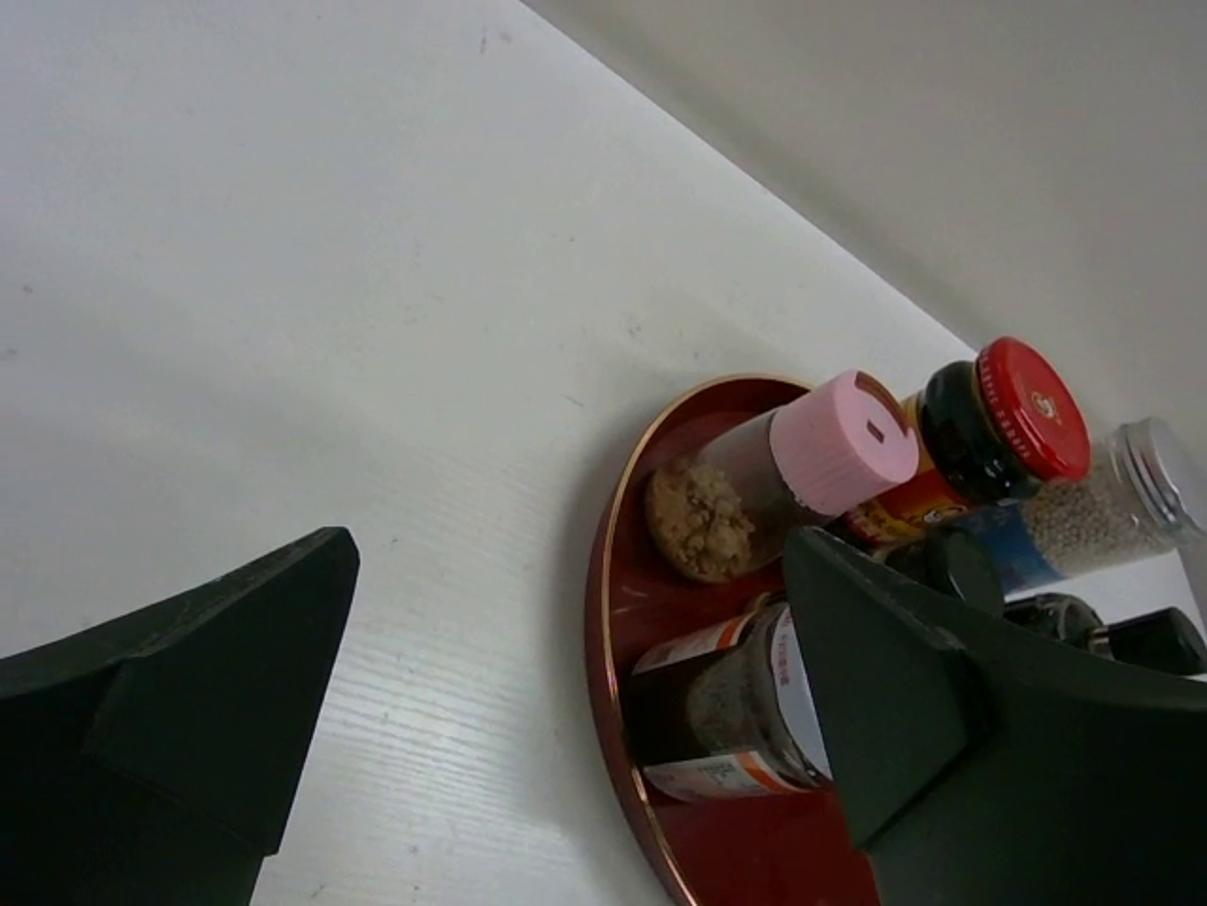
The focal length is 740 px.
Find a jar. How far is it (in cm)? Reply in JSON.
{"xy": [794, 467], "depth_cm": 27.2}
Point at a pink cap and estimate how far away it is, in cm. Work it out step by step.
Position in the image: (843, 444)
Edge pixels: (815, 389), (869, 497)
Size in pixels = sqrt((869 - 815)**2 + (497 - 389)**2) = 121 px
Real size ~ 4.4 cm
Distance = focal length * real size / size in pixels = 740 * 4.4 / 121 = 26.9 cm
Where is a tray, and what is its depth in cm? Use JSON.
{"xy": [777, 850], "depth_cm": 30.3}
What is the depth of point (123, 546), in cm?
21.6
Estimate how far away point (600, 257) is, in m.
0.40
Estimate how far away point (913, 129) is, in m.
0.51
